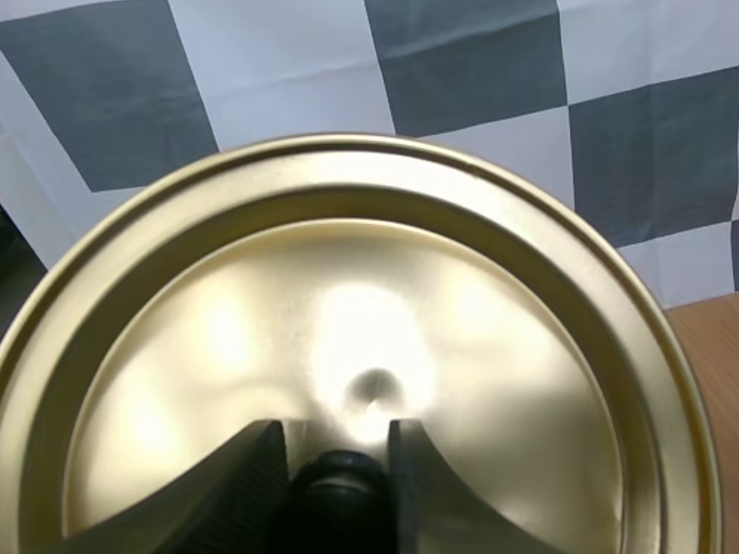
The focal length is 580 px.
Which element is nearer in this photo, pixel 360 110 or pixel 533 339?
pixel 533 339

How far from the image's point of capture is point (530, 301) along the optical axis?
149 millimetres

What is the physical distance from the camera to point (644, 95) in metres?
0.51

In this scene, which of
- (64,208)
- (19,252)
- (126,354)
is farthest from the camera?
(19,252)

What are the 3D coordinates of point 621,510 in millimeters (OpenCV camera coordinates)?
(63, 58, 138)

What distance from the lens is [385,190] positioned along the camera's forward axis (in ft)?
0.50

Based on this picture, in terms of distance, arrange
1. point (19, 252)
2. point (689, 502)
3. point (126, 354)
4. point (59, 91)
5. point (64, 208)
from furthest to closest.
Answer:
point (19, 252) > point (64, 208) > point (59, 91) > point (126, 354) > point (689, 502)

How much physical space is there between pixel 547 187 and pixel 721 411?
0.837 ft

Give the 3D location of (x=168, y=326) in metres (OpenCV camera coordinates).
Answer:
(-0.053, 0.013, 0.154)

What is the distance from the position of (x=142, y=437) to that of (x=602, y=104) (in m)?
0.49

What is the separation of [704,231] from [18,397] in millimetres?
607

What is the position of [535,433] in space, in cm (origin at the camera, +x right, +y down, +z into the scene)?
(4.2, 4.0, 14.3)

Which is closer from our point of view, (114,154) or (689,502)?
(689,502)

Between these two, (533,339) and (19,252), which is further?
(19,252)

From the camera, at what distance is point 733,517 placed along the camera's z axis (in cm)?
41.0

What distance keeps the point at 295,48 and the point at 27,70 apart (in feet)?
0.74

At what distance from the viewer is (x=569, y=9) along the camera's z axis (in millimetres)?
477

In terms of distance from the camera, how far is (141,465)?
14.7cm

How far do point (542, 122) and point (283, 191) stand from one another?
425 mm

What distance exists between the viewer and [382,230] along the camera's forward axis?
155 millimetres

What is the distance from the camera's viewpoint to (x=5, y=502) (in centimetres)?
14.1

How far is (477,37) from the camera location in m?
0.48

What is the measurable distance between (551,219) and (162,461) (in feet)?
0.38
